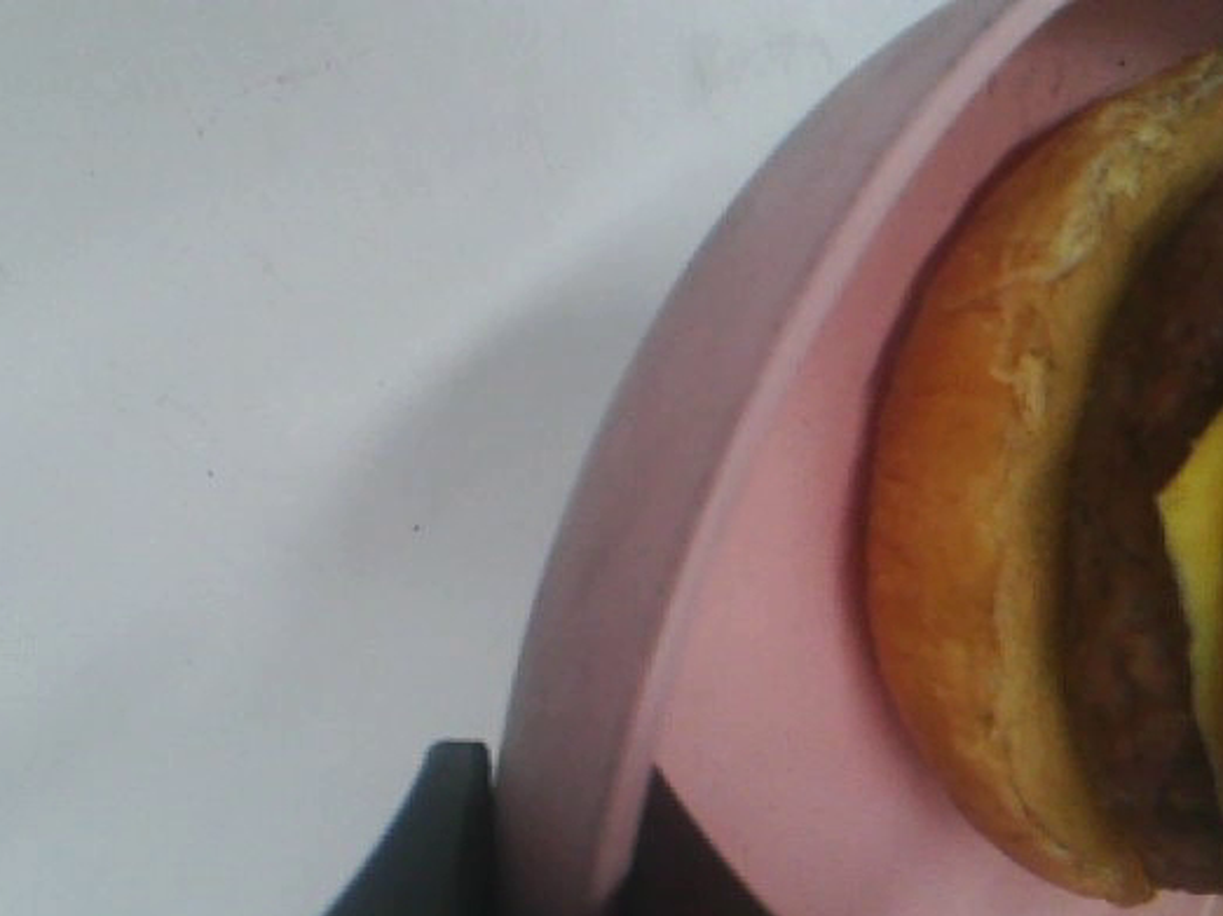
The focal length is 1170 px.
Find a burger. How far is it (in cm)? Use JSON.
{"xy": [1069, 539], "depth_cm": 12.6}
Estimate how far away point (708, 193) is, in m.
0.329
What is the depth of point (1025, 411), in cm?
12.4
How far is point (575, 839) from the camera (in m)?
0.088
